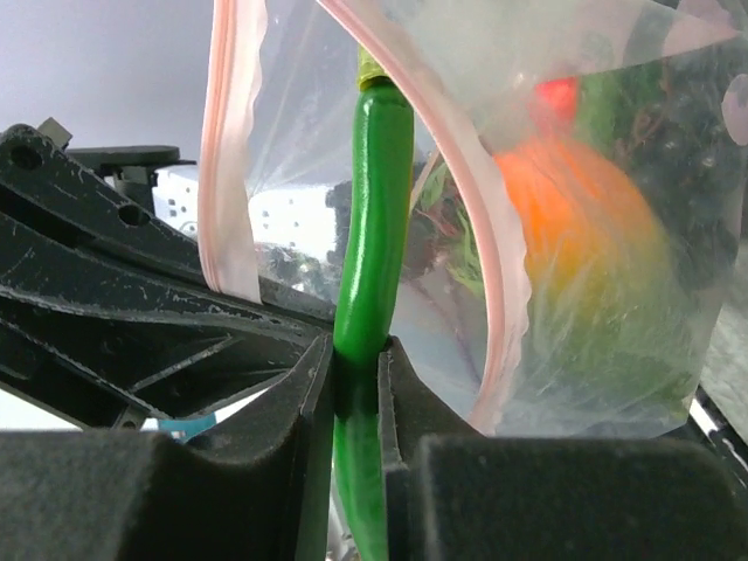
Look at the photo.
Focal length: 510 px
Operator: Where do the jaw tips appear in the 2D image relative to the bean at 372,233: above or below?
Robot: Below.
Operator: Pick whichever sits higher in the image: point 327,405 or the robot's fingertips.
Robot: The robot's fingertips.
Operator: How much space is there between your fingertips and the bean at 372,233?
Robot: About 43 millimetres.
